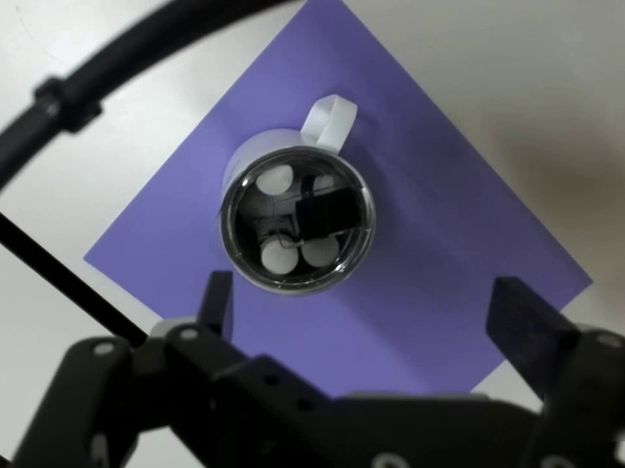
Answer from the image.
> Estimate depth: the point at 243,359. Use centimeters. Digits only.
10.3
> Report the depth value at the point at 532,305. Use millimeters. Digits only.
141
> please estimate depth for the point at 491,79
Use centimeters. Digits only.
35.0
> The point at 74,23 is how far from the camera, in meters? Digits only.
0.296
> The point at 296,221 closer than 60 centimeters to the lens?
yep
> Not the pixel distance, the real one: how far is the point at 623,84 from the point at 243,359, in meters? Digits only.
0.383
